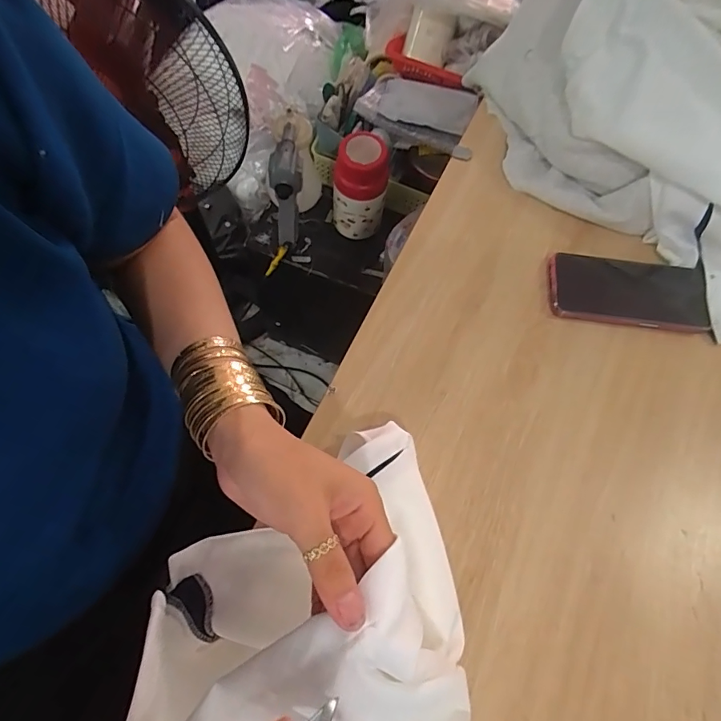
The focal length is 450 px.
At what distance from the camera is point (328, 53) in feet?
4.294

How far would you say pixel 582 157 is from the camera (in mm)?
500

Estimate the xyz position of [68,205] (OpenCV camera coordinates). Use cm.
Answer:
(-13.8, -7.3, 21.2)

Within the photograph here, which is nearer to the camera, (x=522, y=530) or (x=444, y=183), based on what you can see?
(x=522, y=530)

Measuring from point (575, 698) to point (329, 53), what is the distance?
1.533 m

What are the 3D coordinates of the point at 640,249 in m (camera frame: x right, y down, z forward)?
(0.319, -0.127, 0.510)

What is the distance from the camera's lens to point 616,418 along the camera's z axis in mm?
431

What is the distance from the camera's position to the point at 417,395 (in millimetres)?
429

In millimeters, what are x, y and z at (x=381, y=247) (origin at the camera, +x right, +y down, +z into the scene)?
(43, -229, 910)

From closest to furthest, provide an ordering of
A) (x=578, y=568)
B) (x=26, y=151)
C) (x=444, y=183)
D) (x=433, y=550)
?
(x=26, y=151) < (x=433, y=550) < (x=578, y=568) < (x=444, y=183)

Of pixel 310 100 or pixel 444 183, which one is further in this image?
pixel 310 100

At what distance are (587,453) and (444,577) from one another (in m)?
0.188

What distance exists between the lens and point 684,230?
1.541 ft

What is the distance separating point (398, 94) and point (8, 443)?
3.132 feet

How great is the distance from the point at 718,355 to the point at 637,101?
0.267 metres

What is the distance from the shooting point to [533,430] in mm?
423

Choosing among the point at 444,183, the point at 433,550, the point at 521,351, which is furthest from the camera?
the point at 444,183

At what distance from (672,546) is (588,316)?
0.738ft

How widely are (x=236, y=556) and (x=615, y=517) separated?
12.83 inches

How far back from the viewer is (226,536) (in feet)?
1.094

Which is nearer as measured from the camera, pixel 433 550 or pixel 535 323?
pixel 433 550

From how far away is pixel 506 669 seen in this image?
34.7 centimetres

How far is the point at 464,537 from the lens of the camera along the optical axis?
1.248ft
